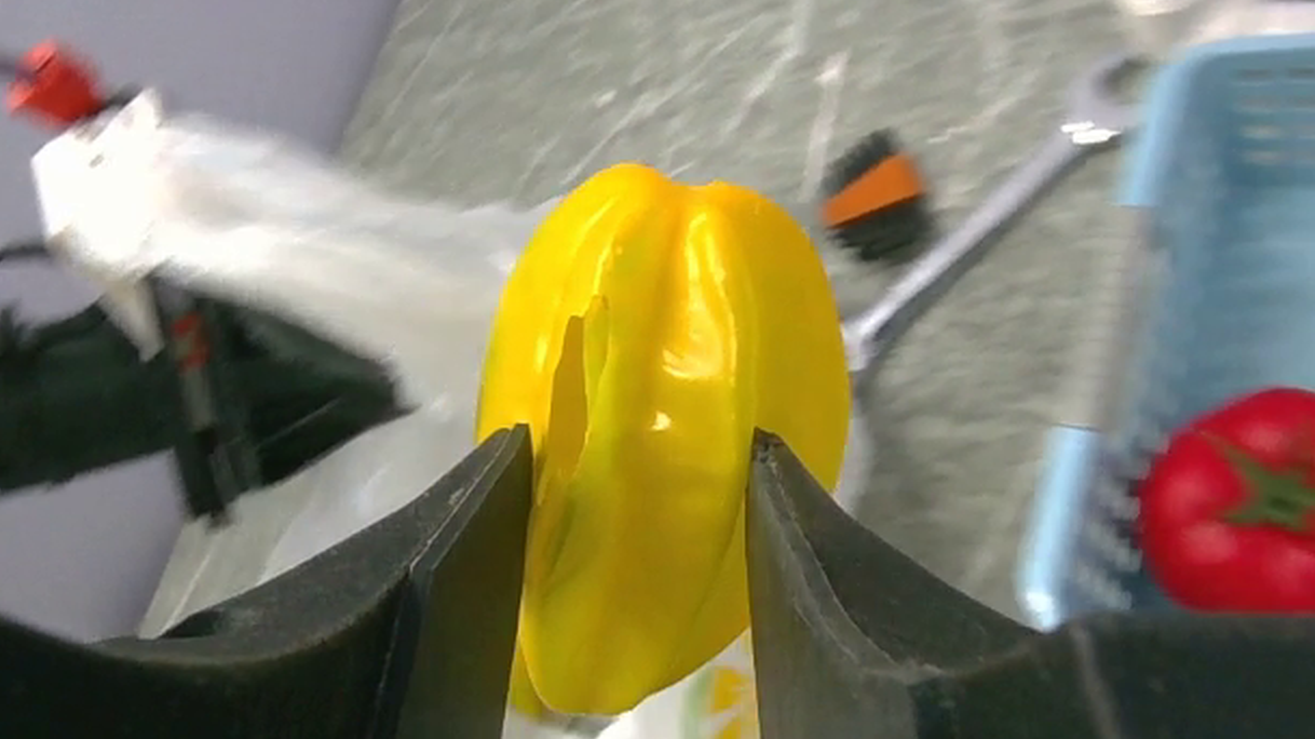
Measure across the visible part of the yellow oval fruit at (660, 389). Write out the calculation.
Actual span ~ 8.6 cm
Endpoints: (631, 166), (697, 667)
Span in the image = sqrt((697 - 631)**2 + (667 - 166)**2) = 505 px
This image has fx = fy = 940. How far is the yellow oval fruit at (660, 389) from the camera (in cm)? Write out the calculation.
Depth = focal length * actual span / span in the image = 940 * 8.6 / 505 = 16.0 cm
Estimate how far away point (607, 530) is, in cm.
14.9
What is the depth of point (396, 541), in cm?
9.8
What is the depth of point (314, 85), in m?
0.867
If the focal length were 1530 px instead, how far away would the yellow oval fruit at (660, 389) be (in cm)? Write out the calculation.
Depth = focal length * actual span / span in the image = 1530 * 8.6 / 505 = 26.1 cm
